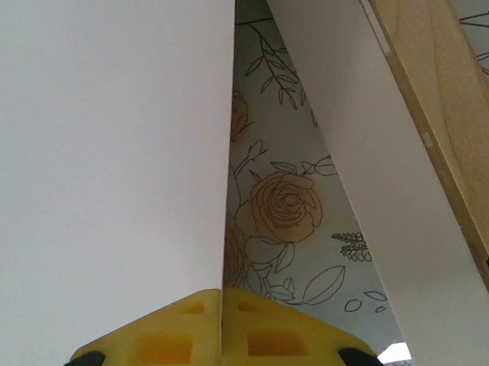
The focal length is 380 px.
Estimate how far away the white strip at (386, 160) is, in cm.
11.1
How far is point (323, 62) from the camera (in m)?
0.123
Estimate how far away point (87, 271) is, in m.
0.189
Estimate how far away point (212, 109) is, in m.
0.144
